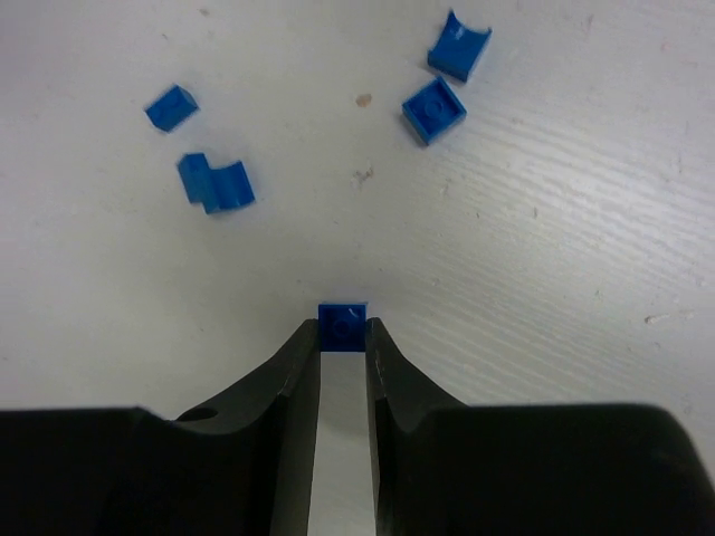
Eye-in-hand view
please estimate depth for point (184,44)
0.166 metres
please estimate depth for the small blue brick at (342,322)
0.155 metres
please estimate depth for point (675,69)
0.142 metres
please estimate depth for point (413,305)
0.159 metres
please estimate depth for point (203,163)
0.161 metres
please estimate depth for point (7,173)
0.180 metres
